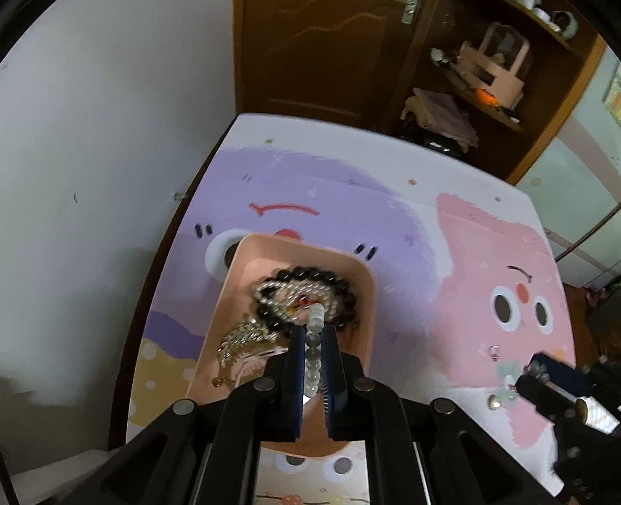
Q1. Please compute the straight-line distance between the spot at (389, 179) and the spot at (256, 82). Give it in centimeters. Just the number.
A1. 126

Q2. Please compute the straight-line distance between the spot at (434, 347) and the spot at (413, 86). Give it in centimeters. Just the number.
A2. 135

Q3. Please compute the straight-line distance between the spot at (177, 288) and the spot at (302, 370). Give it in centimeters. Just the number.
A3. 21

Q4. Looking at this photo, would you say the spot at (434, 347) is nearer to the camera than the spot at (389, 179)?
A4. yes

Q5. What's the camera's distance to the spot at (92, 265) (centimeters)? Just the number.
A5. 52

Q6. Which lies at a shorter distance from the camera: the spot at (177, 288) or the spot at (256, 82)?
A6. spot at (177, 288)

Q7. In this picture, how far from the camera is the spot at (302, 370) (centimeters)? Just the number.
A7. 9

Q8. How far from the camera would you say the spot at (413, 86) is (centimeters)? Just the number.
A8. 108

